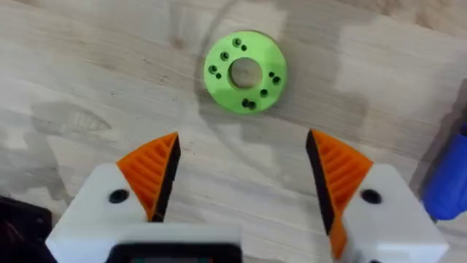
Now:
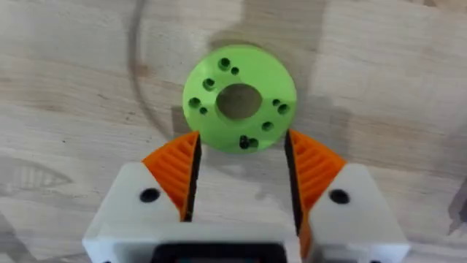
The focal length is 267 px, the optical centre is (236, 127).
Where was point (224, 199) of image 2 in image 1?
[226, 156]
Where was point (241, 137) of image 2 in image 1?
[244, 100]
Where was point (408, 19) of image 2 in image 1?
[373, 24]
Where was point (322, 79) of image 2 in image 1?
[308, 64]
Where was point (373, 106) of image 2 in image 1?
[346, 88]
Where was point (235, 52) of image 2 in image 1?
[245, 34]
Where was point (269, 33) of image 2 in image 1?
[272, 25]
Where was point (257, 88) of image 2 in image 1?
[259, 62]
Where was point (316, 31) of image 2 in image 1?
[305, 26]
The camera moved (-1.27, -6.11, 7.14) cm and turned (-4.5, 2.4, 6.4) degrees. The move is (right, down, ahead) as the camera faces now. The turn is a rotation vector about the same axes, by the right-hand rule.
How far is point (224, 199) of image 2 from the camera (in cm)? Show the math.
Match in image 1: (226, 156)
Lens distortion: small
Without the rotation = (226, 156) rotated by (4.5, -2.4, -6.4) degrees = (217, 137)
Parallax in y = 137 - 199 = -62 px
Pixels from centre = 137 - 127 = 10 px
Depth = (focal length · move down - pixels from centre · move ahead) / parallax = (267 · (-6.11) - 10 · 7.14) / (-62) = (-1631.37 - 71.4) / (-62) = -1702.77 / (-62) = 27.5 cm
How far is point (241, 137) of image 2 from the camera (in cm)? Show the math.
Match in image 1: (244, 100)
Lens distortion: small
Without the rotation = (244, 100) rotated by (4.5, -2.4, -6.4) degrees = (229, 79)
Parallax in y = 79 - 137 = -58 px
Pixels from centre = 79 - 127 = -48 px
Depth = (focal length · move down - pixels from centre · move ahead) / parallax = (267 · (-6.11) - (-48) · 7.14) / (-58) = (-1631.37 - (-342.72)) / (-58) = -1288.65 / (-58) = 22.2 cm
